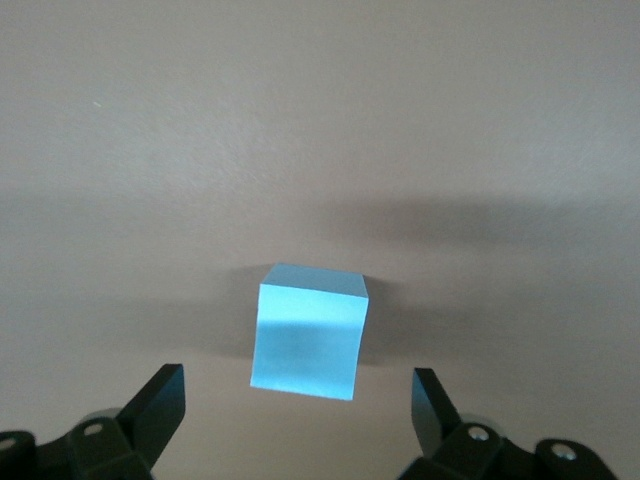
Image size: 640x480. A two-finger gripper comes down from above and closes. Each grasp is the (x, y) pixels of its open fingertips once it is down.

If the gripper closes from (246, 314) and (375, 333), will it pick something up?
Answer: Yes

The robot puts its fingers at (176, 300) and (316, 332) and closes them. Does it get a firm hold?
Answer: No

